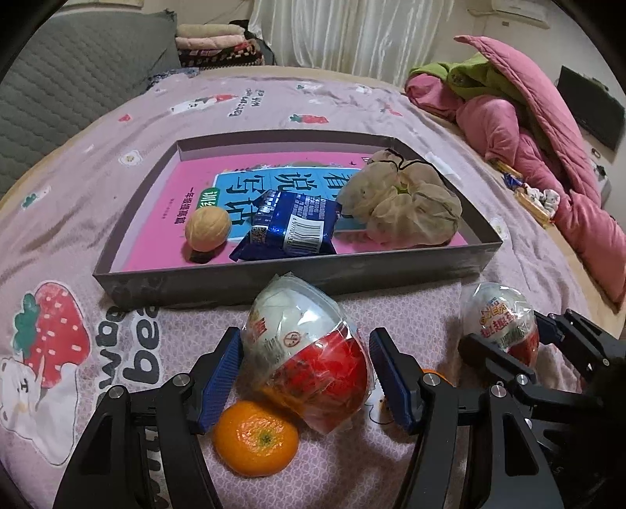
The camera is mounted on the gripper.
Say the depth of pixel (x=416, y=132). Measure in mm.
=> Measured from the camera, pixel (x=416, y=132) is 431 mm away.
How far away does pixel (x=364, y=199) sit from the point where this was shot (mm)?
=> The z-distance from the camera to pixel (x=364, y=199) is 166 mm.
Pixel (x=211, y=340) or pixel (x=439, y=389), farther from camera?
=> Of pixel (x=211, y=340) and pixel (x=439, y=389), the one farther from the camera is pixel (x=211, y=340).
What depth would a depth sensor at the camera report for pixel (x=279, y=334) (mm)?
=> Seen from the camera, pixel (x=279, y=334) lies at a depth of 89 mm.
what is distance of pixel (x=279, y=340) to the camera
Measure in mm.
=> In this image, the depth of pixel (x=279, y=340) is roughly 88 mm.
